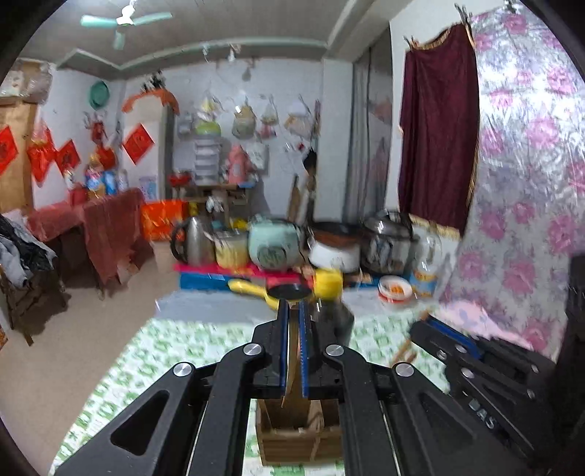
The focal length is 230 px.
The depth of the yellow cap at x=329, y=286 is 25.2 cm.
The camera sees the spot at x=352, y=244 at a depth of 90.9 cm.
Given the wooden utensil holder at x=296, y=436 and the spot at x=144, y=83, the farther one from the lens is the spot at x=144, y=83.
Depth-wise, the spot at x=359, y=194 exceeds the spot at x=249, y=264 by 125.8 cm.
